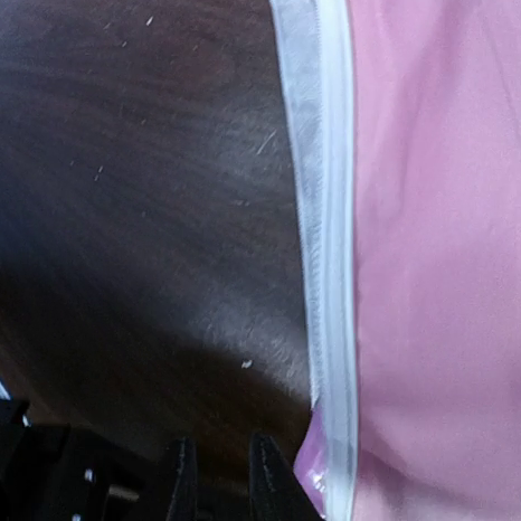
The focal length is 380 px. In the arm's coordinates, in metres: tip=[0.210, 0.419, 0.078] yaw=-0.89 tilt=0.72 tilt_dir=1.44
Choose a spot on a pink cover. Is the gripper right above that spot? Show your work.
Pink cover: at (462, 65)
Where the gripper would land: (300, 393)
Offset right in the picture ≈ 0.075 m
Offset up in the picture ≈ 0.122 m
Picture right, in the arm's axes = (cos(yaw), sin(yaw)) = (cos(-0.89), sin(-0.89)) = (0.629, -0.777)
Picture up, in the arm's axes = (-sin(yaw), cos(yaw)) = (0.777, 0.629)
Move = offset right × picture right + offset up × picture up = 0.075 × (0.629, -0.777) + 0.122 × (0.777, 0.629) = (0.142, 0.018) m
New position = tip + move = (0.210, 0.419) + (0.142, 0.018) = (0.352, 0.437) m
Distance to move = √(0.142² + 0.018²) = 0.143 m
Lined up (within 0.02 m)? 0.143 ≥ 0.02, so no
